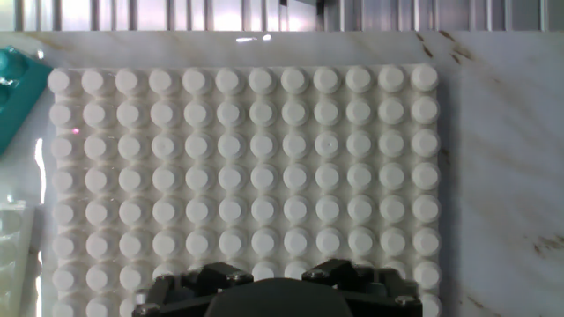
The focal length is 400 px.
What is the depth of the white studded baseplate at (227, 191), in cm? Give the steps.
True size ≈ 36.8 cm
Edge pixels: (58, 193), (437, 189)
Apparent size = √((437 - 58)² + (193 - 189)²) = 379 px
Depth = focal length · true size / apparent size = 400 · 36.8 / 379 = 38.8 cm
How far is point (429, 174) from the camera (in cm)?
38.7
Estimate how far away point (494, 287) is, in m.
0.434
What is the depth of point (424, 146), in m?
0.385
